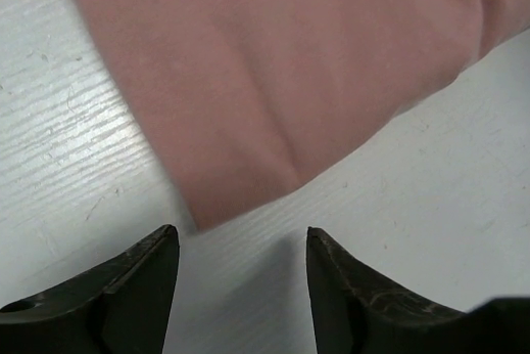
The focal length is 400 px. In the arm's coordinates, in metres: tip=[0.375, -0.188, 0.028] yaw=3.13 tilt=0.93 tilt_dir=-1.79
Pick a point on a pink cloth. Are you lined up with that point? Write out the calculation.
Pink cloth: at (258, 58)
Going straight down, the gripper lands at: (232, 232)
Offset right in the image ≈ 0.008 m
Offset up in the image ≈ 0.068 m
Image right, in the arm's axes = (cos(yaw), sin(yaw)) = (cos(3.13), sin(3.13)) = (-1.000, 0.012)
Image up, in the arm's axes = (-sin(yaw), cos(yaw)) = (-0.012, -1.000)
Move = offset right × image right + offset up × image up = 0.008 × (-1.000, 0.012) + 0.068 × (-0.012, -1.000) = (-0.009, -0.068) m
Goal = tip + move = (0.375, -0.188) + (-0.009, -0.068) = (0.366, -0.256) m
Length of the move = √((-0.009)² + (-0.068)²) = 0.069 m
Lined up (within 0.02 m)? 0.069 ≥ 0.02, so no
